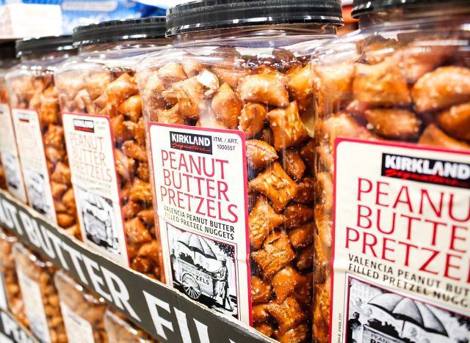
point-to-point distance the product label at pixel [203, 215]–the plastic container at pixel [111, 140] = 14.5 centimeters.
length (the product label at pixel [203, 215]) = 15.4 centimeters.
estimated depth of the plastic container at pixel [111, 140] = 62.0 centimeters.
